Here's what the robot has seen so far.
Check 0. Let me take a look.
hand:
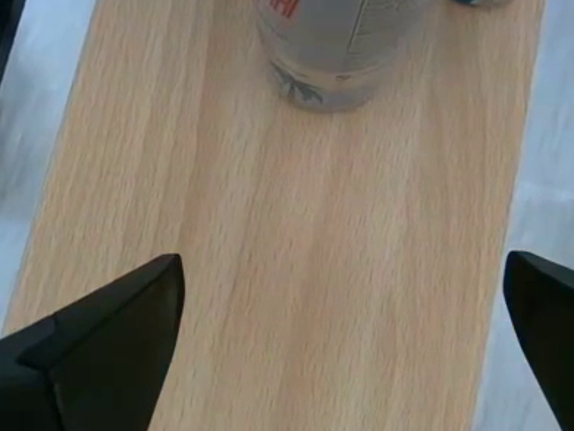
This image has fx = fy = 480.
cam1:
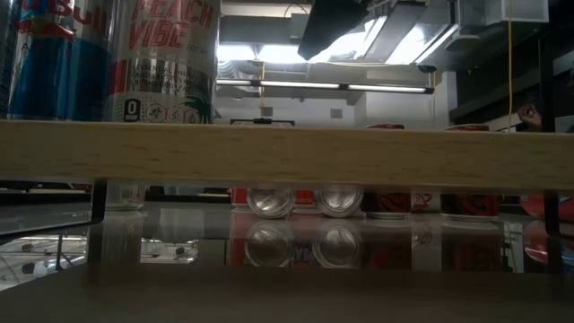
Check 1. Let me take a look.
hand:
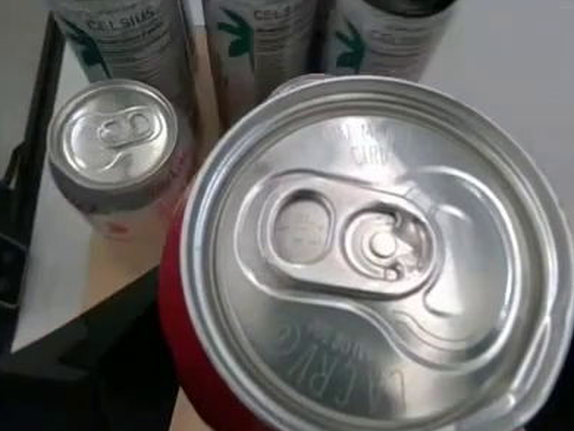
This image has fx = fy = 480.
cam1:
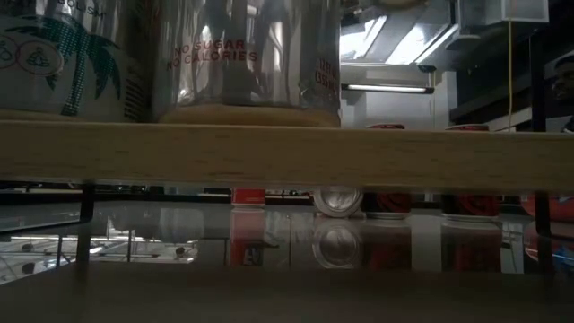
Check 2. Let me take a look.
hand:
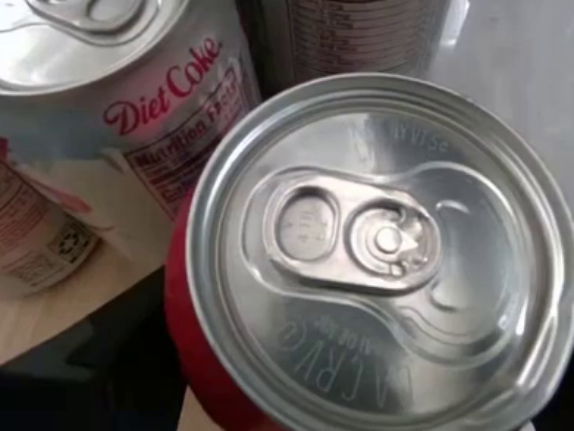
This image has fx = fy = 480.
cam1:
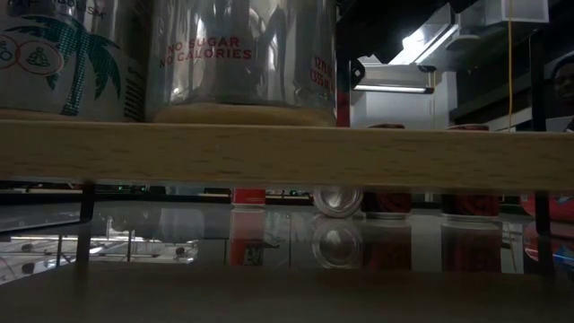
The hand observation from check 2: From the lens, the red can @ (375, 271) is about 66 mm away.
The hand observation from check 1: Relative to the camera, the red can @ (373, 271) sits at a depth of 69 mm.
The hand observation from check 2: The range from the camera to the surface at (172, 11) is 91 mm.
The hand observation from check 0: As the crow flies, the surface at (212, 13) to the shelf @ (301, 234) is 103 mm.
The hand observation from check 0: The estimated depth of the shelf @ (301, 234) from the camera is 198 mm.
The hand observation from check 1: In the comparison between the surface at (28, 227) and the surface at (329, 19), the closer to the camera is the surface at (329, 19).
